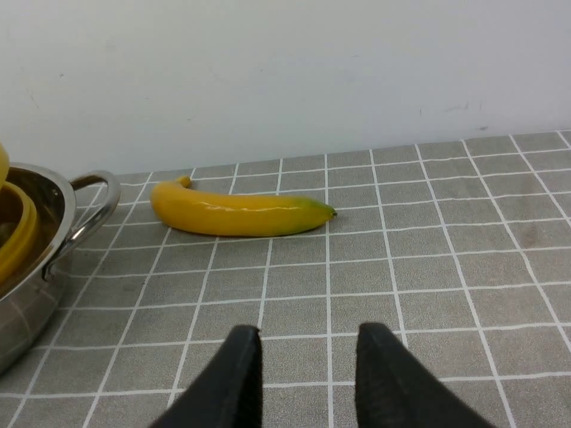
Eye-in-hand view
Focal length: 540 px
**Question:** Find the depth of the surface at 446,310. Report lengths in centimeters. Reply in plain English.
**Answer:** Estimated at 35.5 cm.

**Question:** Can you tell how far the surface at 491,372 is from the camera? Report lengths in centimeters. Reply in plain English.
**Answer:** Looks like 30.9 cm.

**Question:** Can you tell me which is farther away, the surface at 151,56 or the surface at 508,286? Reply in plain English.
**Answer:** The surface at 151,56 is the more distant one.

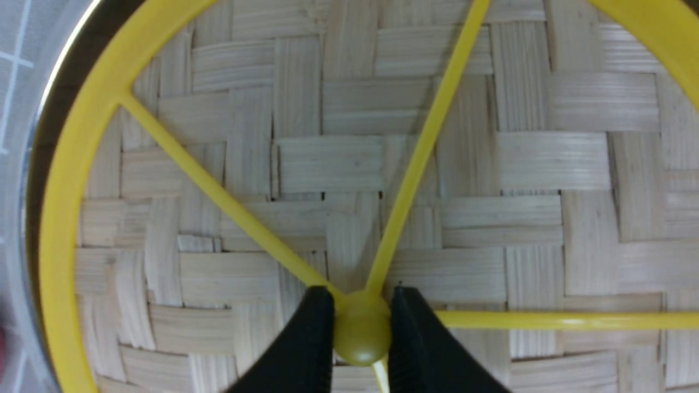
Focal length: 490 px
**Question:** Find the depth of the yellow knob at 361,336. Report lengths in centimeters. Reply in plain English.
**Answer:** Estimated at 10.8 cm.

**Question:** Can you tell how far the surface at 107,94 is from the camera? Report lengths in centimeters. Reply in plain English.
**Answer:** Looks like 13.2 cm.

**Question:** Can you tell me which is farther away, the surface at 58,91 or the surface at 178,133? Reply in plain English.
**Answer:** The surface at 58,91 is the more distant one.

